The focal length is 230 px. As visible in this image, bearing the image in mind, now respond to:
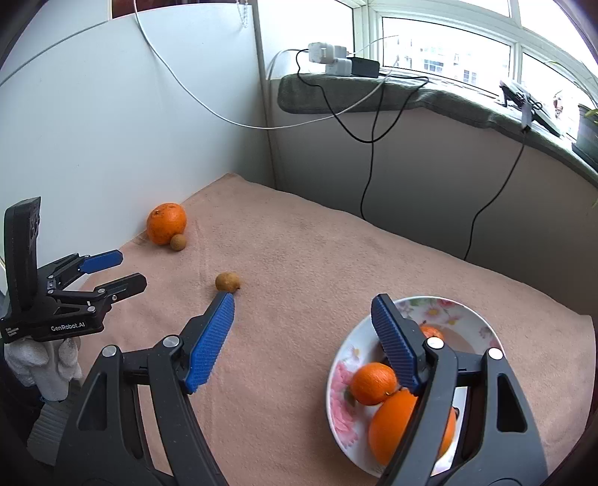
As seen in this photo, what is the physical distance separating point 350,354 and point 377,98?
381mm

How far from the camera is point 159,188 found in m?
0.351

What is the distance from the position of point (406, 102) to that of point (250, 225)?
32.2 centimetres

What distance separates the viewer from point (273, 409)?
16.1 centimetres

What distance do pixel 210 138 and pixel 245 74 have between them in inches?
6.50

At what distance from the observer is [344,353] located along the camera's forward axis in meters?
0.173

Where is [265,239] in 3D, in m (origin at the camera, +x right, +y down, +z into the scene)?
(-0.050, 0.004, 0.324)

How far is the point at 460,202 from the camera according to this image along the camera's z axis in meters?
0.336

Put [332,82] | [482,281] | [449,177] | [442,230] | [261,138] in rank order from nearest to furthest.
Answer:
[482,281], [449,177], [332,82], [442,230], [261,138]

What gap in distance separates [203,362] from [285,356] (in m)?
0.150

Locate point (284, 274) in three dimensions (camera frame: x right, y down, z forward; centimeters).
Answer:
(-1.9, 4.6, 27.5)

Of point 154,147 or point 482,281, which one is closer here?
point 482,281

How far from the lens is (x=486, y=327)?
16.1 cm

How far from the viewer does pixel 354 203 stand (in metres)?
0.487

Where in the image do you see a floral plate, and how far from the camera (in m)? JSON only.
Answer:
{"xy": [344, 359], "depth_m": 0.171}

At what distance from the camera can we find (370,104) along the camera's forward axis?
0.342 metres

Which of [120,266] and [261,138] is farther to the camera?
[261,138]

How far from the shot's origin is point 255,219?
35.8 centimetres
